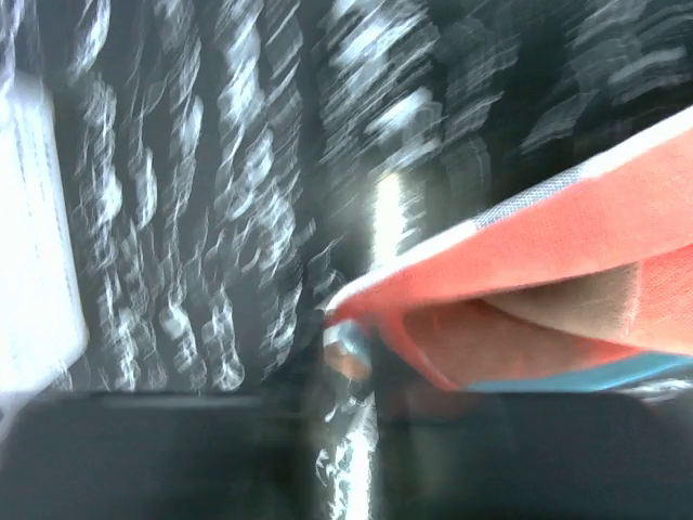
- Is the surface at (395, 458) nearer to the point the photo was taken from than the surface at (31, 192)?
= Yes.
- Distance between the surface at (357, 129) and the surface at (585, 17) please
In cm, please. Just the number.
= 14.5
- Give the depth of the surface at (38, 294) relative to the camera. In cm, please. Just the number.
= 42.0
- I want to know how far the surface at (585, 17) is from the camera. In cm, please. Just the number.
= 22.6
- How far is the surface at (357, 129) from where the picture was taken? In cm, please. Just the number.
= 29.4
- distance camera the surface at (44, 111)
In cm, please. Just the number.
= 40.3
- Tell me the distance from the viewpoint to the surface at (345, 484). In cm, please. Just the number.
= 38.8
